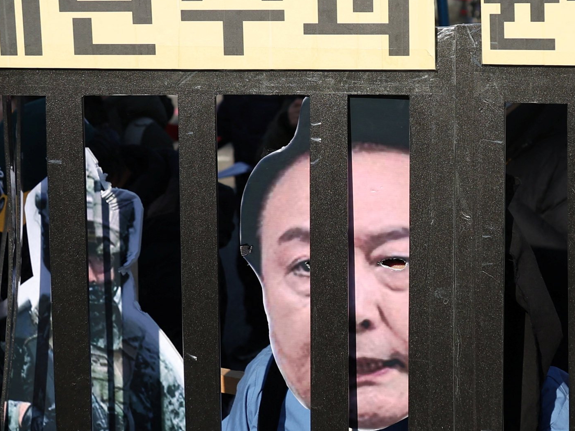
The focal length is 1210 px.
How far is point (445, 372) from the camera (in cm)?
137.4
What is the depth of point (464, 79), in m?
1.350
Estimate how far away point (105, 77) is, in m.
1.427
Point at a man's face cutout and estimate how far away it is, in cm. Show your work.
Position in the image: (366, 280)
Edges: (353, 149), (363, 428)
Apparent span = sqrt((363 - 353)**2 + (428 - 149)**2) = 279 px
Real span ~ 35.3 cm
Distance from the camera = focal length * real span / apparent span = 1210 * 35.3 / 279 = 153.1 cm
